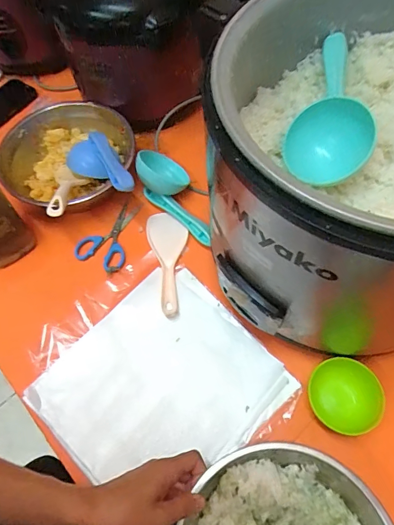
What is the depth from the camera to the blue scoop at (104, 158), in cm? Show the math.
Edges: (91, 132), (130, 191)
Physical span across the view ~ 12.0 cm
Span in the image = sqrt((130 - 91)**2 + (191 - 132)**2) = 71 px
Focal length ~ 380 px
Distance = focal length * physical span / span in the image = 380 * 12.0 / 71 = 64.2 cm
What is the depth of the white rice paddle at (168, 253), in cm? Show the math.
Edges: (155, 213), (176, 317)
Physical span across the view ~ 17.0 cm
Span in the image = sqrt((176 - 155)**2 + (317 - 213)**2) = 106 px
Distance = focal length * physical span / span in the image = 380 * 17.0 / 106 = 60.9 cm
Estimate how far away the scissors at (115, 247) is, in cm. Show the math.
Edges: (137, 207), (108, 273)
Physical span across the view ~ 12.4 cm
Span in the image = sqrt((137 - 108)**2 + (273 - 207)**2) = 72 px
Distance = focal length * physical span / span in the image = 380 * 12.4 / 72 = 65.4 cm
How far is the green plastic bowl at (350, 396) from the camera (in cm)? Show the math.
Edges: (346, 357), (346, 436)
Physical span across the view ~ 10.2 cm
Span in the image = 436 - 357 = 79 px
Distance = focal length * physical span / span in the image = 380 * 10.2 / 79 = 49.1 cm
